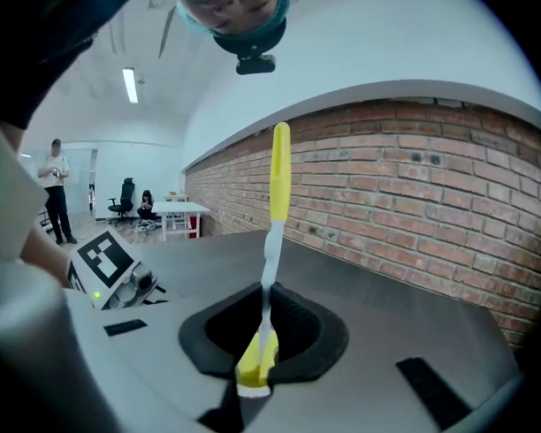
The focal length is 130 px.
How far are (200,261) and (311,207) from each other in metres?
0.515

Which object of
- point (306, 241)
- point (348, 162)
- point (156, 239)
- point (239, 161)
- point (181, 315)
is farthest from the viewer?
point (156, 239)

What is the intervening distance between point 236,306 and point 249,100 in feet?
3.527

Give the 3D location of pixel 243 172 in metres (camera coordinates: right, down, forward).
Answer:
(-0.216, -0.351, 1.032)

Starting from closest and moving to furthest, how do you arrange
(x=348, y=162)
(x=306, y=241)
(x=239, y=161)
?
(x=348, y=162), (x=306, y=241), (x=239, y=161)

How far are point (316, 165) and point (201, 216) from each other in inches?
75.62

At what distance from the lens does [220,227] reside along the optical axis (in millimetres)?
1392

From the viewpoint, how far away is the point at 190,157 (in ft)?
6.741

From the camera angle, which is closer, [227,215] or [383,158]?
[383,158]

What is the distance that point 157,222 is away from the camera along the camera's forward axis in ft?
8.000

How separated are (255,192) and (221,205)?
0.612 metres

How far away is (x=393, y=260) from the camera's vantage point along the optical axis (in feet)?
1.194

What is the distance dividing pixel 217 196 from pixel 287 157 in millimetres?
1486

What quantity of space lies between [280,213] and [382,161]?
1.705 ft

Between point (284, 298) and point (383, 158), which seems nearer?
point (284, 298)

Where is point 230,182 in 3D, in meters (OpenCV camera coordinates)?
(-0.377, -0.319, 1.206)

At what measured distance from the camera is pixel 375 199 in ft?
1.363

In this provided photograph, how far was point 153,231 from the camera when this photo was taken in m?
2.232

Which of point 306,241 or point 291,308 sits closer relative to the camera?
point 291,308

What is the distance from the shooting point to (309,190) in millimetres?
619

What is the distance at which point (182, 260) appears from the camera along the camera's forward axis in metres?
0.389

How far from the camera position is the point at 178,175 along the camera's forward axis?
306.3cm

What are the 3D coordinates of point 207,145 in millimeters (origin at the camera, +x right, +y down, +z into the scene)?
(-719, -809, 1338)
